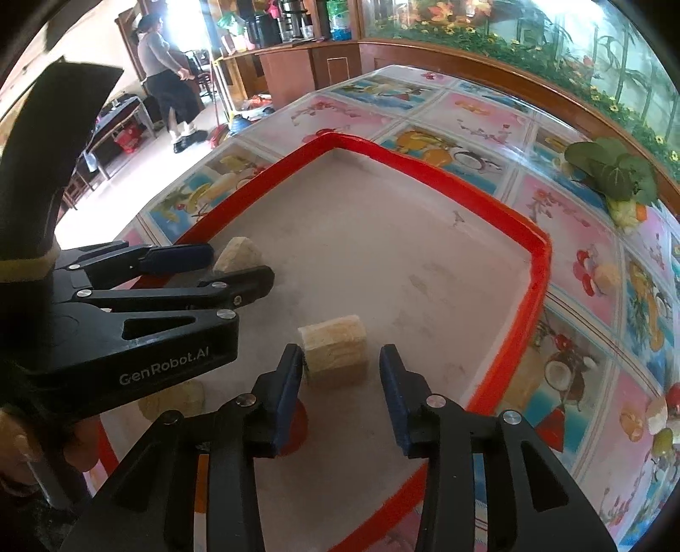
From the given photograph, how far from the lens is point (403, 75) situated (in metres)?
0.342

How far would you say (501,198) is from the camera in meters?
0.183

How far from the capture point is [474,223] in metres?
0.163

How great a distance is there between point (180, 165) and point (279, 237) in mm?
2330

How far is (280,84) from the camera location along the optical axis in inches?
45.97

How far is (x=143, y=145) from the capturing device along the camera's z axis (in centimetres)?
244.2

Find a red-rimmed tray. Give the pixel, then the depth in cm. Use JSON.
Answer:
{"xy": [538, 272], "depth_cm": 12.1}

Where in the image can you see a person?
[164, 77]

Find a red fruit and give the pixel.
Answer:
(298, 425)

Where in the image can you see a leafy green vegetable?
(612, 174)

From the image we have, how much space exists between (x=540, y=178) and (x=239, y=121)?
160.4 centimetres

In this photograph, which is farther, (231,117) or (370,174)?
(231,117)

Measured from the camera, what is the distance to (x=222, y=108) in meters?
1.645

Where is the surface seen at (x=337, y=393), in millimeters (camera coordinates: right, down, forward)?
(0, 56, 124)

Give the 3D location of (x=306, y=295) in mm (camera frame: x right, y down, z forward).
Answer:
(-19, 7, 155)

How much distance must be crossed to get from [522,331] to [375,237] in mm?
108

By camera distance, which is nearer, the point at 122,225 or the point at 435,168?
the point at 435,168

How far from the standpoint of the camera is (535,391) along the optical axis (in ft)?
0.358

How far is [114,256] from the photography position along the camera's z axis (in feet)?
0.348

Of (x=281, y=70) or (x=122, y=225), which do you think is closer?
(x=281, y=70)

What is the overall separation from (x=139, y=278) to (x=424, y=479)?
206mm
